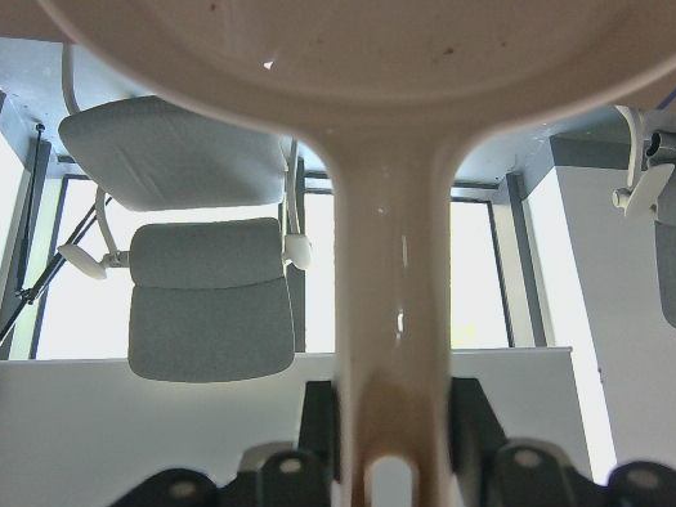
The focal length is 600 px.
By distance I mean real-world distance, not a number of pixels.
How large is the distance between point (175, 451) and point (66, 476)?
0.29 m

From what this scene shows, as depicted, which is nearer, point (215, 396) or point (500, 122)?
point (500, 122)

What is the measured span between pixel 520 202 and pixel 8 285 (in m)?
1.79

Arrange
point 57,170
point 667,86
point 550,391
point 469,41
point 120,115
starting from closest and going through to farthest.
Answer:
point 469,41
point 667,86
point 120,115
point 550,391
point 57,170

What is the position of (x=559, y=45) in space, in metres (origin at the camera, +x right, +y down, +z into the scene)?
(0.071, -0.066, 0.191)

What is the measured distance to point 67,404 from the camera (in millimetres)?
1683

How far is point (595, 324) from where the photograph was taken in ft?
5.98

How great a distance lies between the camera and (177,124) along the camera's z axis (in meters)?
1.27

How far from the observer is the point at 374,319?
0.15m

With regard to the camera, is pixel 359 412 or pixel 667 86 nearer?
pixel 359 412

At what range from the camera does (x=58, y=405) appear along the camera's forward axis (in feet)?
5.51

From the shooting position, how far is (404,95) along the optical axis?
0.618 ft

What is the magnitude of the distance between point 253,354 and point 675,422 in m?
1.24

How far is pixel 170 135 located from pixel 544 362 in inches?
51.66

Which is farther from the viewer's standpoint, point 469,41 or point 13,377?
point 13,377

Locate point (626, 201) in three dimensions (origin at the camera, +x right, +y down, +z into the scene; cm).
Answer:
(63.7, -11.5, 131.7)

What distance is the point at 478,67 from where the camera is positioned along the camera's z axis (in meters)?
0.19

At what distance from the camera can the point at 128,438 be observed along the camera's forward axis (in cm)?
166.3

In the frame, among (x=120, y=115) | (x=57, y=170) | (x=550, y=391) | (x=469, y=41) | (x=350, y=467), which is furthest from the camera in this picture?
(x=57, y=170)

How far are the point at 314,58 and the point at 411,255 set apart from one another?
0.268 feet

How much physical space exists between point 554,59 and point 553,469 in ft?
0.44

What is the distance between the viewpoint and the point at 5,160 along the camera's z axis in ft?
5.97

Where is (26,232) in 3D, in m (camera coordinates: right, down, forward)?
(-0.983, -0.067, 1.915)
